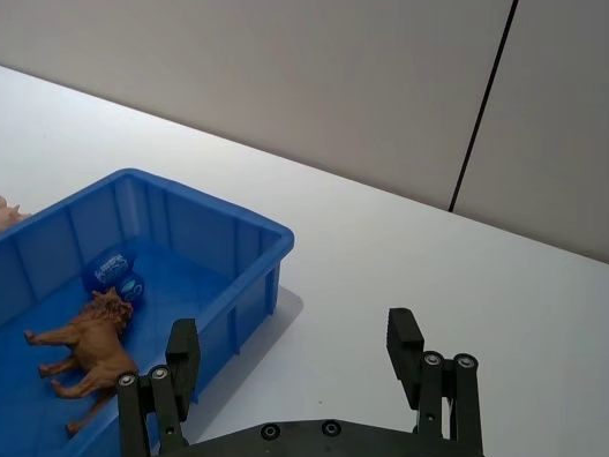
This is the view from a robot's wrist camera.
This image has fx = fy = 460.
**Question:** Tell me how far it is between the surface at 166,124 and the surface at 64,247. I need it in inches. Leave out the unit.
**Answer:** 12.6

**Question:** closer one? the surface at 166,124 / the surface at 539,384
**Answer:** surface at 539,384

**Question:** The surface at 450,214 and the surface at 464,335: which one is nearer to the camera?
**Answer:** surface at 464,335

**Question:** Less than 6 inches from the camera: is that where the surface at 345,371 is? Yes or no?
**Answer:** No

**Question:** How far is the surface at 303,359 from me, looking through this camera, in inches? Leave out the unit.
**Answer:** 13.3

**Question:** How far are the surface at 464,335 and the surface at 450,214 from each other, in inches? Leave out the unit.
**Answer:** 6.8

**Question:** Give me the depth of the surface at 64,247. I need it in inches. Leave out the unit.
**Answer:** 13.9

**Question:** What's the distance between the surface at 303,359 and the surface at 345,371, in inches? Leave out the unit.
**Answer:** 1.2

